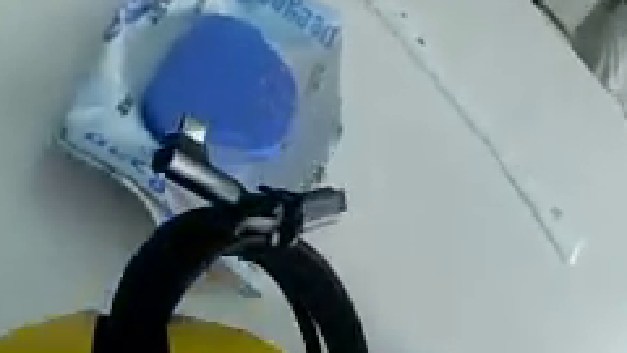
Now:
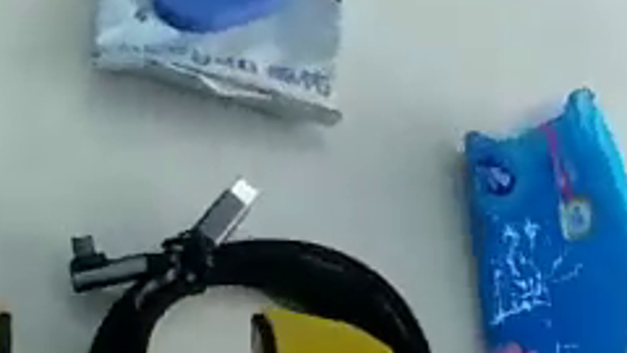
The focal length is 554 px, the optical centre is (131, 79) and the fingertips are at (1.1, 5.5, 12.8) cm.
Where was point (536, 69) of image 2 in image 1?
[468, 322]
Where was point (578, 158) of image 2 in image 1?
out of view
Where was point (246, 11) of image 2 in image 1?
[223, 153]
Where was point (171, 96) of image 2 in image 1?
[114, 211]
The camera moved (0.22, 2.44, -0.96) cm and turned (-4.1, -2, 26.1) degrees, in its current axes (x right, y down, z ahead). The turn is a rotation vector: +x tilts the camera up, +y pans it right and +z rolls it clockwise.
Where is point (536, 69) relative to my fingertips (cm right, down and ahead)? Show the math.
Match in image 1: (468, 322)
Lens distortion: too large to triangulate
Depth ≈ 25.0 cm
Right of the camera ≈ 22.7 cm
Down from the camera ≈ -0.6 cm
Offset = (right, down, depth) - fingertips = (22.7, -0.6, 25.0) - (1.1, 5.5, 12.8) = (21.6, -6.1, 12.2) cm
Between the fingers? no
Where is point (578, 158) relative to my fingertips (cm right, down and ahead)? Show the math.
Match in image 1: out of view, so can't triangulate
Depth ≈ 16.1 cm
Right of the camera ≈ 17.3 cm
Down from the camera ≈ 3.0 cm
Offset = (right, down, depth) - fingertips = (17.3, 3.0, 16.1) - (1.1, 5.5, 12.8) = (16.2, -2.5, 3.3) cm
Between the fingers? no
